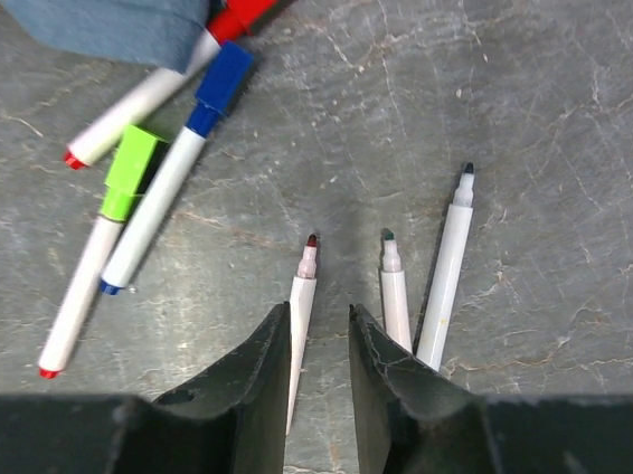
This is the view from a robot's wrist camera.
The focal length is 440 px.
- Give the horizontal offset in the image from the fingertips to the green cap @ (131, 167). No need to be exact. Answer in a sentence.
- The lateral move that lines the hand up with the green cap @ (131, 167) is 7 centimeters left.
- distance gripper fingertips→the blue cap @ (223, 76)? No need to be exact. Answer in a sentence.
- From the fingertips, the distance to the blue cap @ (223, 76) comes to 9 centimeters.
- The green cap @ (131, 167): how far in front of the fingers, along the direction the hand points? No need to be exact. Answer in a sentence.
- The remaining forward travel before the fingers are even with the green cap @ (131, 167) is 5 centimeters.
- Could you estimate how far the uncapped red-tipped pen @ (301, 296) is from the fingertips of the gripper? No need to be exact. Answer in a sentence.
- Right now, the uncapped red-tipped pen @ (301, 296) is 3 centimeters from the gripper tips.
